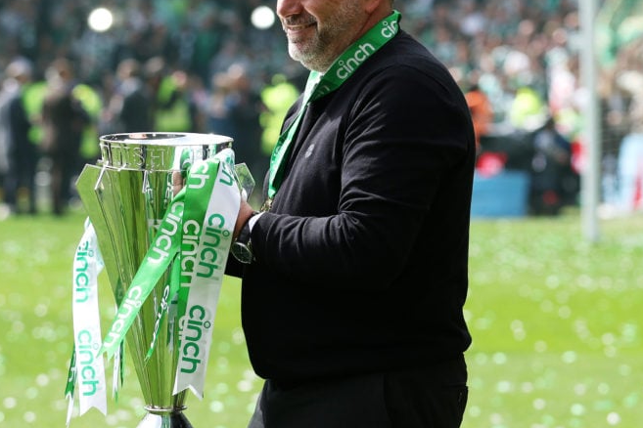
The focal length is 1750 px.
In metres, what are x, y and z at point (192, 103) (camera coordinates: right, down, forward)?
(-1.92, -1.65, 25.87)

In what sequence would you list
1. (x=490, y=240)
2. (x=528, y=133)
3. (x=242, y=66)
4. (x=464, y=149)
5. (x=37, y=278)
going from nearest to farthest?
(x=464, y=149) < (x=37, y=278) < (x=490, y=240) < (x=528, y=133) < (x=242, y=66)

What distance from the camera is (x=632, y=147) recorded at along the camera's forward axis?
19.7 meters

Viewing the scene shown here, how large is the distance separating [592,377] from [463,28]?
20.2 m

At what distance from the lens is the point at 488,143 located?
73.6 feet

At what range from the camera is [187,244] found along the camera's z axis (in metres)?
3.71

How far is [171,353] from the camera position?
3871 mm

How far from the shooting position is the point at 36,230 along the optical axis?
20.4 m

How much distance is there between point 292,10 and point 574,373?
6587 mm

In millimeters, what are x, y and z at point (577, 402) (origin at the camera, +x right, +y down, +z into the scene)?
(1316, 967, 9000)

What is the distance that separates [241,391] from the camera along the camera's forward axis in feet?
30.9

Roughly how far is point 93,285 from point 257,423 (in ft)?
1.79

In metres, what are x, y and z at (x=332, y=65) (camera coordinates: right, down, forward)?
(0.02, -0.31, 3.64)

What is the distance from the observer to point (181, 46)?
30550 mm

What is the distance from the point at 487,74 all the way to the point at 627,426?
16.5 meters

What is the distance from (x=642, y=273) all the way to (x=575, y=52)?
9710 mm

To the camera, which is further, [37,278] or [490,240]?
[490,240]

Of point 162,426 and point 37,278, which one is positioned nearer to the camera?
point 162,426

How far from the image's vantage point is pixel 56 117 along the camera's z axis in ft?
75.1

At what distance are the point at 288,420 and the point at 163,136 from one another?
2.26 ft

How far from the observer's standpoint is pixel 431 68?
3.55m

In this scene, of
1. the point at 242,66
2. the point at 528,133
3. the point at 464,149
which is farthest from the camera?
the point at 242,66

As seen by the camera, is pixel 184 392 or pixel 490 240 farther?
pixel 490 240
